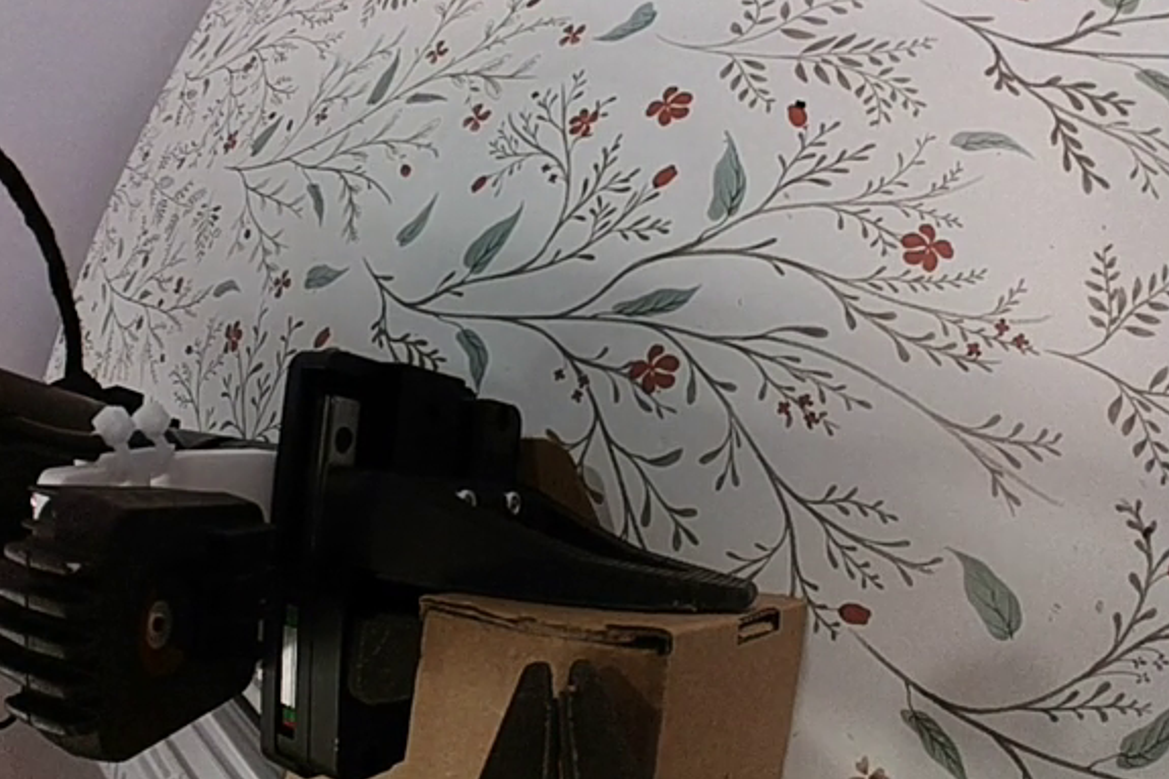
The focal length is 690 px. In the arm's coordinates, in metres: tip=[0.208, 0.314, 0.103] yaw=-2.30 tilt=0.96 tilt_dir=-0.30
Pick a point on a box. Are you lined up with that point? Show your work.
Box: at (704, 682)
Going straight down, the gripper lands at: (573, 685)
Offset right in the image ≈ 0.013 m
Offset up in the image ≈ -0.001 m
Image right, in the arm's axes = (cos(yaw), sin(yaw)) = (cos(-2.30), sin(-2.30)) = (-0.666, -0.746)
Image up, in the arm's axes = (-sin(yaw), cos(yaw)) = (0.746, -0.666)
Move = offset right · image right + offset up · image up = 0.013 · (-0.666, -0.746) + (-0.001) · (0.746, -0.666) = (-0.009, -0.009) m
New position = tip + move = (0.208, 0.314) + (-0.009, -0.009) = (0.199, 0.305) m
Distance to move = √((-0.009)² + (-0.009)²) = 0.013 m
Lined up (within 0.02 m)? 0.013 < 0.02, so yes
